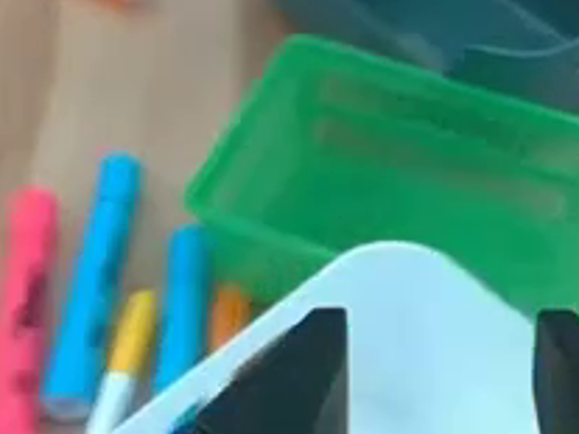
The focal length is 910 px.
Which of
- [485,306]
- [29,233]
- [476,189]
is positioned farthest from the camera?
[476,189]

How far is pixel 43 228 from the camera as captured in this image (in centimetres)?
36.3

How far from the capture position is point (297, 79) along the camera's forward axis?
15.25 inches

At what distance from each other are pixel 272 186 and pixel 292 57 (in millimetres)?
55

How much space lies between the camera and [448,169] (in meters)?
0.40

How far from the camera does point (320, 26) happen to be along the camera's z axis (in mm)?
440

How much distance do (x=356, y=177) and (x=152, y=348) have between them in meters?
0.12

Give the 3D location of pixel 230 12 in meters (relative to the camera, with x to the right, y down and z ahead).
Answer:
(-0.030, -0.109, 0.484)

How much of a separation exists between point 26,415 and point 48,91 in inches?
6.94

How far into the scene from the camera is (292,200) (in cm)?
39.5

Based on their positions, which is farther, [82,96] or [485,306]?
[82,96]

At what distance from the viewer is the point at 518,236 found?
389mm

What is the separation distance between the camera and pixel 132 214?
38.7 cm

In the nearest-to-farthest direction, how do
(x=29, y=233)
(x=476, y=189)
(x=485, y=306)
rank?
(x=485, y=306), (x=29, y=233), (x=476, y=189)

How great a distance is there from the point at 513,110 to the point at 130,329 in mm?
174

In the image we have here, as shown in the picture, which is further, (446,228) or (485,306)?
(446,228)

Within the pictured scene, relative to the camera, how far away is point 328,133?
406mm

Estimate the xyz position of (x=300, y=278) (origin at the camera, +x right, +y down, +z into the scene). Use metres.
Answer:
(0.005, 0.022, 0.328)

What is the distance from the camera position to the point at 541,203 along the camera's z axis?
0.39 metres

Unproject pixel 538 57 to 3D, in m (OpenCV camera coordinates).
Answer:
(0.100, -0.064, 0.354)

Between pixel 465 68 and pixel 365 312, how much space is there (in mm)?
128

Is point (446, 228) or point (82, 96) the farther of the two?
point (82, 96)

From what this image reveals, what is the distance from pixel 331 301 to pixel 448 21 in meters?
0.26
